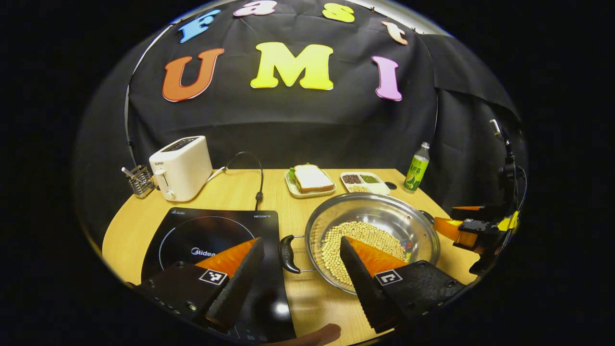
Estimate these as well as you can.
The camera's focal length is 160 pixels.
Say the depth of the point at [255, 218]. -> Approx. 26.5 centimetres
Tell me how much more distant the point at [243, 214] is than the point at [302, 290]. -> Approx. 10.0 centimetres
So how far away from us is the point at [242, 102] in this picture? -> Approx. 51.3 centimetres
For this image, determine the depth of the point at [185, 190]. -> Approx. 32.1 centimetres
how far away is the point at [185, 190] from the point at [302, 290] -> Approx. 38.8 centimetres
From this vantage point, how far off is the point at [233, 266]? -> Approx. 8.2 centimetres
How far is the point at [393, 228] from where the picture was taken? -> Approx. 28.1 centimetres
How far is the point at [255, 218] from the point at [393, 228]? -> Approx. 29.0 centimetres
